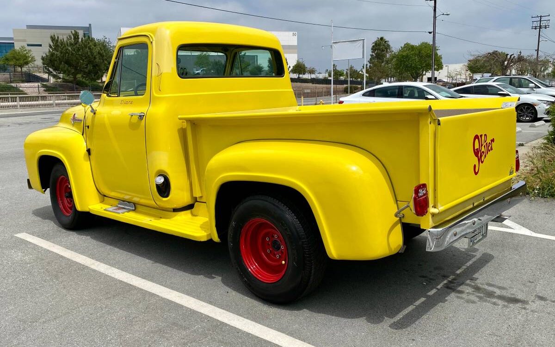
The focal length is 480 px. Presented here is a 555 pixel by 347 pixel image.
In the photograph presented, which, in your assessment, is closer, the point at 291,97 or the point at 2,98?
the point at 291,97

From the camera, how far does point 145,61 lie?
4438 mm

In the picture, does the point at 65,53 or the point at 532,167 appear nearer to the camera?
the point at 532,167

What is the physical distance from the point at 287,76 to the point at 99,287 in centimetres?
311

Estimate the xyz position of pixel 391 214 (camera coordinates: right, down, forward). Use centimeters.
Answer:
(72, 26, 304)

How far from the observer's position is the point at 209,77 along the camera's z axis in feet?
15.4

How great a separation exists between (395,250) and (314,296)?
37.5 inches

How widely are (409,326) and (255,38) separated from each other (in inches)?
133

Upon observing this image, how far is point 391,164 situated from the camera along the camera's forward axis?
9.95 ft

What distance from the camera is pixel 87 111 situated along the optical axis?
507cm

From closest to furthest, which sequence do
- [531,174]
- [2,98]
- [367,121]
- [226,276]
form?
[367,121] → [226,276] → [531,174] → [2,98]

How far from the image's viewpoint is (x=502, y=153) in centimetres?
388

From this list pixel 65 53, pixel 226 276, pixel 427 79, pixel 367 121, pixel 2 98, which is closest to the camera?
pixel 367 121

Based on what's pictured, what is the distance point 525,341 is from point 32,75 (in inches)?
2674

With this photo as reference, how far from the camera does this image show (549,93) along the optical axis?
1798 cm

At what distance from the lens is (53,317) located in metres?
3.54

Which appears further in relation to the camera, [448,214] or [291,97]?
[291,97]

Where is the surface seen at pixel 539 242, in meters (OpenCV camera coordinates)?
(2.70, 0.71, 4.92)

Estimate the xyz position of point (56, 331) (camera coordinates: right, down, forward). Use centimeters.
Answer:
(-155, 110, 334)

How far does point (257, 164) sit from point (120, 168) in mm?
1870

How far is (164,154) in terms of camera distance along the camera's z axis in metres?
4.15

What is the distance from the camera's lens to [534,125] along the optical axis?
568 inches

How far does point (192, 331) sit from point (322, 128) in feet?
5.43
